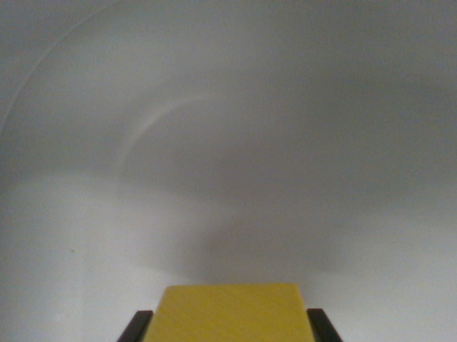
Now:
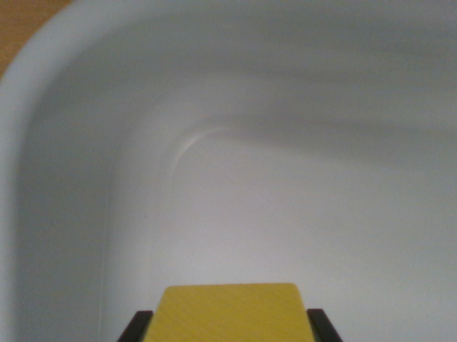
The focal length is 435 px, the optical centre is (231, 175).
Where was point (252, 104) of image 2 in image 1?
[260, 51]
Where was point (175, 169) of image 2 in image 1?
[123, 169]
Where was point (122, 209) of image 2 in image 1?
[30, 238]
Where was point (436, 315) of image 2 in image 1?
out of view
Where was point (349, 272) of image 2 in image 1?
out of view
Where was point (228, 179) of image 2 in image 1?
[216, 187]
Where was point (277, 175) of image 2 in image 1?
[303, 180]
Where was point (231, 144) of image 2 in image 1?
[222, 124]
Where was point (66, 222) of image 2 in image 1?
out of view
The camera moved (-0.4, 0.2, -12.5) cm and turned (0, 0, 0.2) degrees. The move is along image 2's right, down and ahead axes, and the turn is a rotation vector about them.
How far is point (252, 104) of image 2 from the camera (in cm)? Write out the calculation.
Same point in image 1: (260, 51)
Lens distortion: small
Without the rotation = (260, 51) rotated by (0, 0, -0.2) degrees = (260, 51)
Disparity in y = 51 - 104 = -53 px
Pixels from centre = 51 - 175 = -124 px
Depth = (focal length * move down - pixels from centre * move ahead) / disparity = (435 * 0.2 - (-124) * (-12.5)) / (-53) = (87 - 1550) / (-53) = -1463 / (-53) = 27.6 cm
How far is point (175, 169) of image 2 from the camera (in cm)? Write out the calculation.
Same point in image 1: (123, 169)
Lens distortion: small
Without the rotation = (123, 169) rotated by (0, 0, -0.2) degrees = (123, 169)
Disparity in x = 123 - 175 = -52 px
Pixels from centre = 123 - 231 = -108 px
Depth = (focal length * move right - pixels from centre * move ahead) / disparity = (435 * (-0.4) - (-108) * (-12.5)) / (-52) = (-174 - 1350) / (-52) = -1524 / (-52) = 29.3 cm
